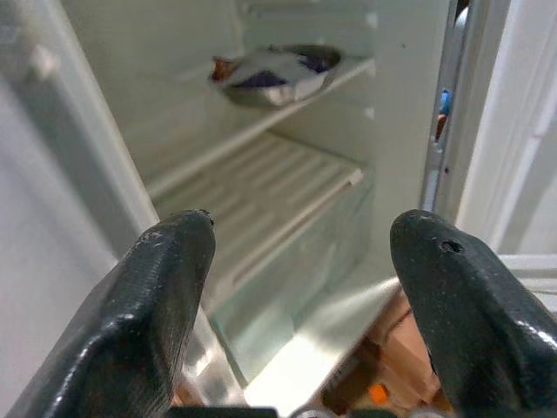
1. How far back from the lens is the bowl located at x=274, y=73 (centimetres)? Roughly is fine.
40
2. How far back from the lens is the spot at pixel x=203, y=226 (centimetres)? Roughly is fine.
9
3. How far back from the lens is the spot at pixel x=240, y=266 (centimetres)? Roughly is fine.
45
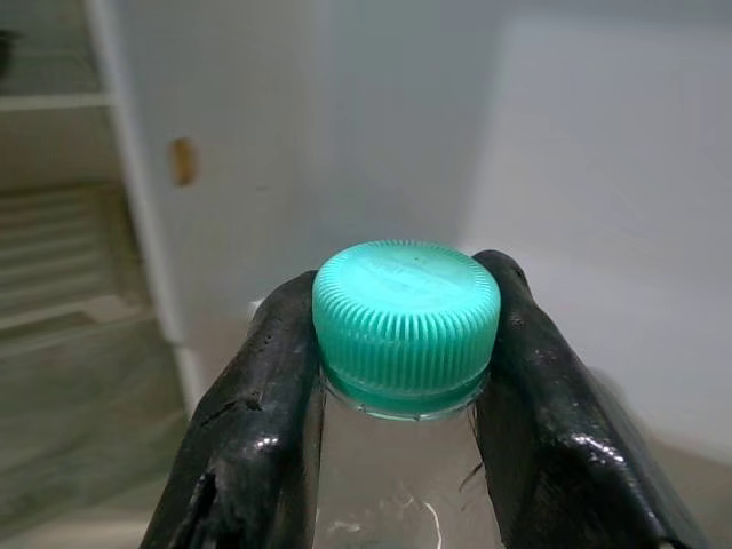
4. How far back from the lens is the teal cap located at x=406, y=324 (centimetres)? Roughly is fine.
7
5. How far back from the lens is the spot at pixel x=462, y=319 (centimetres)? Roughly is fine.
7
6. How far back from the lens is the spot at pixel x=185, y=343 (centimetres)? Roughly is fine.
17
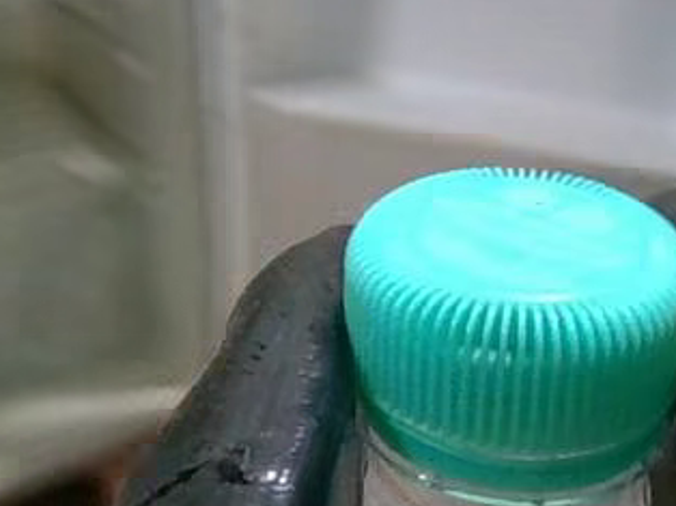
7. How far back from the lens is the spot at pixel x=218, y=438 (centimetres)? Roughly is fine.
6
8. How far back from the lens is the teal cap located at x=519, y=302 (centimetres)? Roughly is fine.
6
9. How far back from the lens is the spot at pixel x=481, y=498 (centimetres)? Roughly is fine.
7
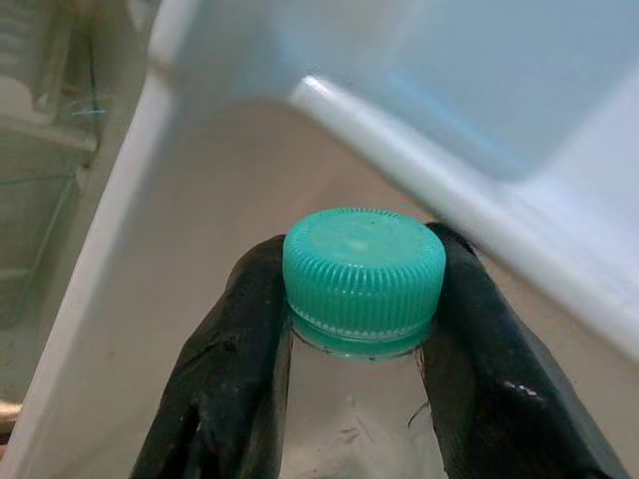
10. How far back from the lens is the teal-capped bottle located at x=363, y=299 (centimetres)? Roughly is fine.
7
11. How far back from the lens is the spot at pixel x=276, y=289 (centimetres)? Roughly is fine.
7
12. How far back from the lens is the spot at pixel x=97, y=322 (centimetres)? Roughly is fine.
11
